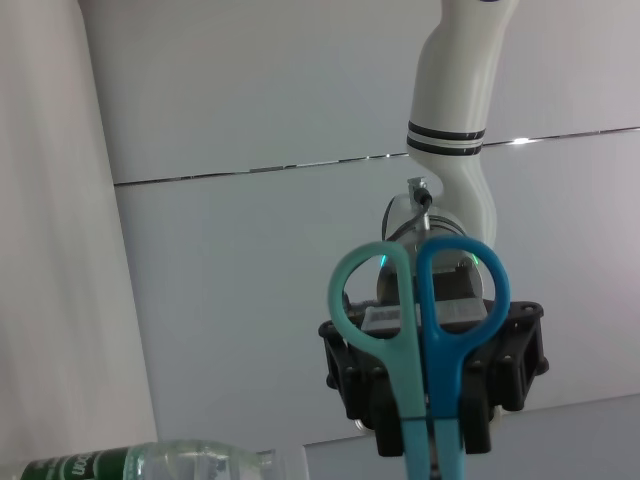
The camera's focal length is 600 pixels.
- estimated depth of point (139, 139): 0.746 metres.
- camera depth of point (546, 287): 0.860 metres.
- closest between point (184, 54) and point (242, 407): Point (184, 54).
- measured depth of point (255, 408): 0.853 metres.
